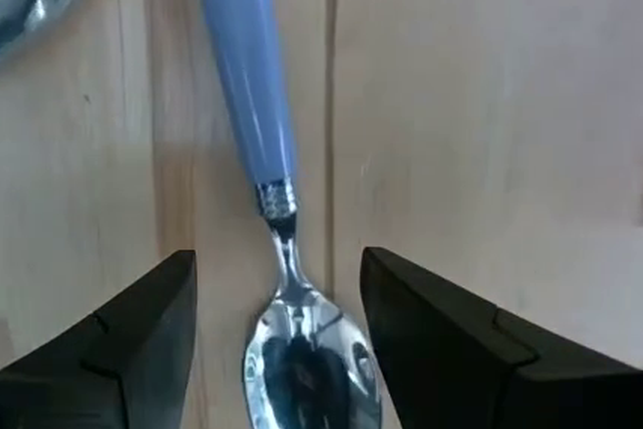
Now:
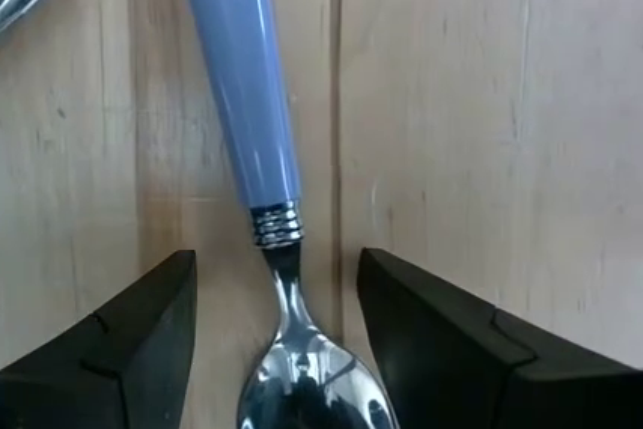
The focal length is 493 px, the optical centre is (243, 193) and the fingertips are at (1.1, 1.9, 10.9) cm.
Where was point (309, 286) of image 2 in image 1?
[305, 246]
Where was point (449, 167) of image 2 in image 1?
[430, 147]
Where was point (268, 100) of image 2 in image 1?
[270, 87]
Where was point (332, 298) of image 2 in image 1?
[324, 257]
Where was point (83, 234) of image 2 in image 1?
[107, 206]
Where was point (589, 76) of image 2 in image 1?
[554, 66]
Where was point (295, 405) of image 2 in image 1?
[292, 351]
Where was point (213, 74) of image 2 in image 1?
[220, 64]
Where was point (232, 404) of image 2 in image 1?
[238, 347]
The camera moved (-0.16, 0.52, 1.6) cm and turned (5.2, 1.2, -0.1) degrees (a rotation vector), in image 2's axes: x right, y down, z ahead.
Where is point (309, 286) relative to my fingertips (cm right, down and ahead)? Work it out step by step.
Match in image 1: (305, 246)
Lens distortion: small
Corrected for the turn = (305, 246) rotated by (-5.2, -1.2, 0.1) degrees = (295, 292)
Parallax in x = 295 − 309 = -14 px
Pixels from centre = 295 − 243 = 52 px
Depth = (focal length × move right − pixels from centre × move ahead) ÷ parallax = (493 × (-0.16) − 52 × 1.6) ÷ (-14) = (-78.88 − 83.2) ÷ (-14) = -162.08 ÷ (-14) = 11.6 cm
Right of the camera = (x − centre x) × depth ÷ focal length = (309 − 243) × 11.6 ÷ 493 = 1.6 cm
Down from the camera = (y − centre y) × depth ÷ focal length = (286 − 193) × 11.6 ÷ 493 = 2.2 cm
From the fingertips = (right, down, depth) − fingertips = (1.6, 2.2, 11.6) − (1.1, 1.9, 10.9) = (0.5, 0.3, 0.7) cm
Between the fingers? maybe
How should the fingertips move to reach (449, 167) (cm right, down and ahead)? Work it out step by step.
Match in image 1: (430, 147)
Lens distortion: small
Corrected for the turn = (430, 147) rotated by (-5.2, -1.2, 0.1) degrees = (418, 192)
Parallax in x = 418 − 449 = -31 px
Pixels from centre = 418 − 243 = 175 px
Depth = (focal length × move right − pixels from centre × move ahead) ÷ parallax = (493 × (-0.16) − 175 × 1.6) ÷ (-31) = (-78.88 − 280) ÷ (-31) = -358.88 ÷ (-31) = 11.6 cm
Right of the camera = (x − centre x) × depth ÷ focal length = (449 − 243) × 11.6 ÷ 493 = 4.8 cm
Down from the camera = (y − centre y) × depth ÷ focal length = (167 − 193) × 11.6 ÷ 493 = -0.6 cm
From the fingertips = (right, down, depth) − fingertips = (4.8, -0.6, 11.6) − (1.1, 1.9, 10.9) = (3.7, -2.5, 0.7) cm
Between the fingers? no
